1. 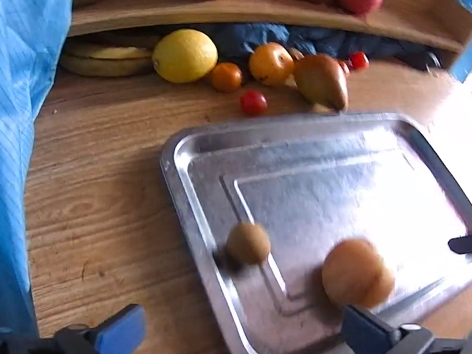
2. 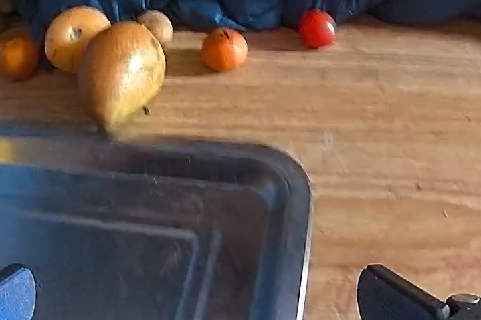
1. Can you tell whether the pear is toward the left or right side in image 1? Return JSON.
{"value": "right"}
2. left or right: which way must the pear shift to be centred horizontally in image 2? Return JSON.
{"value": "right"}
